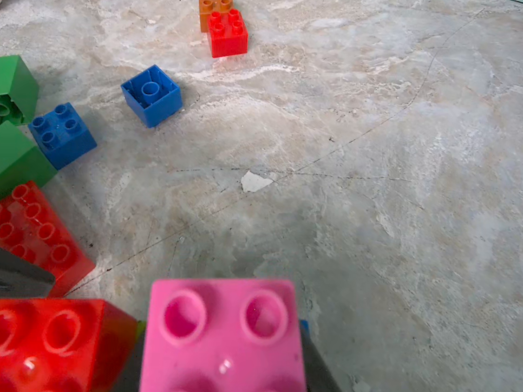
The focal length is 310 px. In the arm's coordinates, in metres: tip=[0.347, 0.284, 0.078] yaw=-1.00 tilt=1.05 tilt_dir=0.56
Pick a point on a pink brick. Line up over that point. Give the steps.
Pink brick: pixel (220, 334)
Where the gripper would land: (218, 330)
Offset right in the image ≈ 0.000 m
Offset up in the image ≈ -0.004 m
Image right, in the arm's axes = (cos(yaw), sin(yaw)) = (cos(-1.00), sin(-1.00)) = (0.540, -0.841)
Image up, in the arm's axes = (-sin(yaw), cos(yaw)) = (0.841, 0.540)
Move = offset right × image right + offset up × image up = 0.000 × (0.540, -0.841) + (-0.004) × (0.841, 0.540) = (-0.003, -0.002) m
Target = tip + move = (0.347, 0.284) + (-0.003, -0.002) = (0.344, 0.282) m
Distance to move = √((-0.003)² + (-0.002)²) = 0.004 m
Lined up before the move (within 0.02 m)? 0.004 < 0.02, so yes
